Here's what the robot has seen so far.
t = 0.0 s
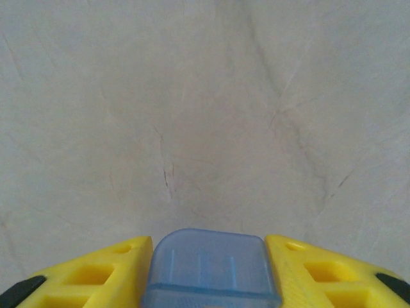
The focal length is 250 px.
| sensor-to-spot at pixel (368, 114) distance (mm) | 155 |
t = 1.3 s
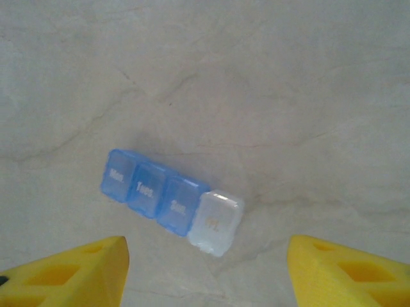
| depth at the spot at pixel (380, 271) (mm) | 66 |
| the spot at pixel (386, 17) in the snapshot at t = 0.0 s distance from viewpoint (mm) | 142 |
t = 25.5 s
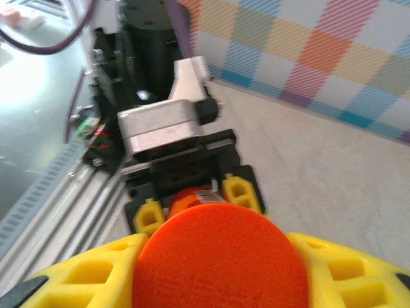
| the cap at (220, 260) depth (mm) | 69 |
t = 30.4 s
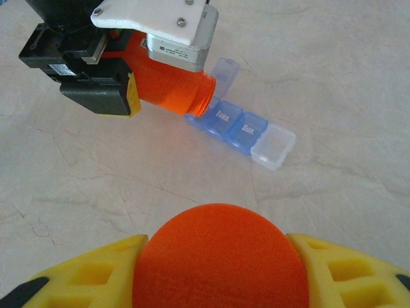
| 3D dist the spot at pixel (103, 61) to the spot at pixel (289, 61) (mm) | 228 |
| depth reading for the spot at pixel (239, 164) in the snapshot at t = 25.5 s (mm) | 194 |
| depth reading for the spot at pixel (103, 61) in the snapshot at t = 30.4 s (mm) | 181 |
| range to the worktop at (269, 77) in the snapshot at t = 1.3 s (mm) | 177 |
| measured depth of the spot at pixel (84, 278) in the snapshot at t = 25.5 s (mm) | 65 |
